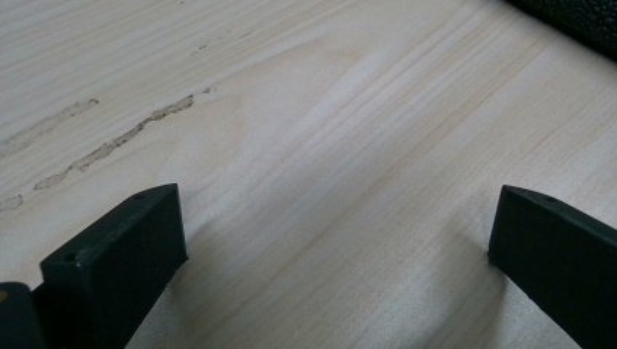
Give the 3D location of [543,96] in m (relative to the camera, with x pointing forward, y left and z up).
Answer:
(0.126, -0.094, 0.031)

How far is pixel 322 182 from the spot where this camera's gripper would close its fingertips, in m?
0.008

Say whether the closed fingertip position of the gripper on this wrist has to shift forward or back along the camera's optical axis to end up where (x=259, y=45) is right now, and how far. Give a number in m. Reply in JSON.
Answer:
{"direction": "forward", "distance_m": 0.025}

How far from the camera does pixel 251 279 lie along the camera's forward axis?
9.4cm

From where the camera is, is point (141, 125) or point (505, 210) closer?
point (505, 210)

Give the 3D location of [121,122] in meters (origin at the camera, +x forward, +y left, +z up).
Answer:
(0.120, 0.071, 0.020)

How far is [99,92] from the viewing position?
12.6 centimetres

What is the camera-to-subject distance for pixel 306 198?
0.348 ft

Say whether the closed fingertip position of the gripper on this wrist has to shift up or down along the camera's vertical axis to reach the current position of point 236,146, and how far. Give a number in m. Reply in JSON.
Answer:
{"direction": "up", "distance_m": 0.018}

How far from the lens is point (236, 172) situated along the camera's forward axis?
0.110 m

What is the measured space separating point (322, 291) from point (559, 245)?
0.193ft

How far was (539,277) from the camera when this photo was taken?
0.068 m

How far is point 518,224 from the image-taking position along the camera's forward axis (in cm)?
7.3

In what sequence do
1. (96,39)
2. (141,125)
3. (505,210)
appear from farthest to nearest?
(96,39)
(141,125)
(505,210)

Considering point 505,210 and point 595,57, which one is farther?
point 595,57

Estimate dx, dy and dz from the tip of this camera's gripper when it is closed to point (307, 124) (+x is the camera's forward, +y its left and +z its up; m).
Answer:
(0.006, 0.010, 0.027)

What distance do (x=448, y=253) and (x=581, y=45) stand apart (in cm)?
11.9

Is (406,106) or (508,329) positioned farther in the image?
(406,106)

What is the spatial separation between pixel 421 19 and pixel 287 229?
0.382ft

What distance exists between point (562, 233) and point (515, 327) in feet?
0.137

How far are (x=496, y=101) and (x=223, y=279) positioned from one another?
0.398 ft

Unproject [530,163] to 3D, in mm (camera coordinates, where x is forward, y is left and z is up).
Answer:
(112, -79, 4)

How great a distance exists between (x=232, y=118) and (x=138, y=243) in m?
0.064

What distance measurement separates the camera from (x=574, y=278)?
61mm

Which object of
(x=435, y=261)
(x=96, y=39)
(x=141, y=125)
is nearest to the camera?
(x=435, y=261)

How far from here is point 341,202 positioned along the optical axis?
4.15 inches

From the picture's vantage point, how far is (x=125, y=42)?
13.9cm
